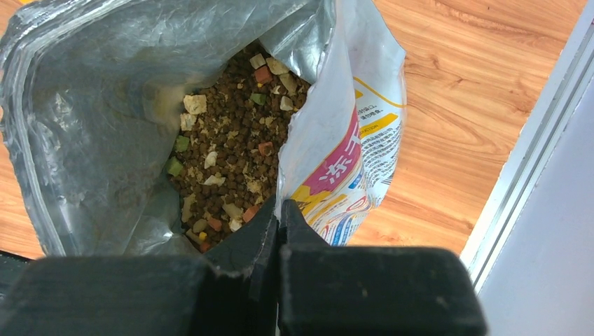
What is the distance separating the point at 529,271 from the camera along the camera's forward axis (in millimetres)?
422

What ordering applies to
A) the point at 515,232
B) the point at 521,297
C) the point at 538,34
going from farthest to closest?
the point at 515,232 → the point at 521,297 → the point at 538,34

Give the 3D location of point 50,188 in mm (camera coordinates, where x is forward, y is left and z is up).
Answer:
(145, 119, -11)

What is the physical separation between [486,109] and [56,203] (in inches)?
17.39

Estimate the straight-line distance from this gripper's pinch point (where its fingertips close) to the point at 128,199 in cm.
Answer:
11.4

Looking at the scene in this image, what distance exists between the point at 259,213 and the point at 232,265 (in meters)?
0.048

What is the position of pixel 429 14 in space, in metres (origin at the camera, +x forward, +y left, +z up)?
(0.358, -0.163, 0.183)

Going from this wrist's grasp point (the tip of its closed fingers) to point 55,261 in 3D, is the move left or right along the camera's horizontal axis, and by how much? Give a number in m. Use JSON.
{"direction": "left", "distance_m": 0.021}

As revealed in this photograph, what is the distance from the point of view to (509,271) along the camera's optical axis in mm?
455

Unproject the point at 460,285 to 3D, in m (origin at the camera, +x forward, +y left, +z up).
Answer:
(0.032, -0.018, -0.013)

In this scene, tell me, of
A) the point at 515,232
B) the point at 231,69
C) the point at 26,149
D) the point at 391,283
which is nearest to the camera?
the point at 391,283

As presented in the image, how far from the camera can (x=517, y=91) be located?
1.231 feet

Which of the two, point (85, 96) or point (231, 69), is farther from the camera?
point (231, 69)

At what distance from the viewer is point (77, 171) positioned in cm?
15.8

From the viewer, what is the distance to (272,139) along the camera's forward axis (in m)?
0.319

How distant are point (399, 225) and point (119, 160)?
0.356 m

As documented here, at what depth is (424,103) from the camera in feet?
1.251

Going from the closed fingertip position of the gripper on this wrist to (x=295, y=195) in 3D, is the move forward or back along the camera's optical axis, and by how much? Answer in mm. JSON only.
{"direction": "back", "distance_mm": 18}

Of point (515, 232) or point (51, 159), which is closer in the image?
point (51, 159)

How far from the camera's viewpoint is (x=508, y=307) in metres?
0.436

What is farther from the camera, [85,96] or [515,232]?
[515,232]

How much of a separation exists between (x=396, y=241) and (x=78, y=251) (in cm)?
37.8

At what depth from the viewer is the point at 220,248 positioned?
3.30 inches

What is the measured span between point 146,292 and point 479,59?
1.447 ft

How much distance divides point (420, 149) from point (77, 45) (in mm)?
371

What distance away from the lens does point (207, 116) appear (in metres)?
0.311

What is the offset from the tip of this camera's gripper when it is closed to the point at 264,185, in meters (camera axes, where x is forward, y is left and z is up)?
(0.168, 0.025, -0.002)
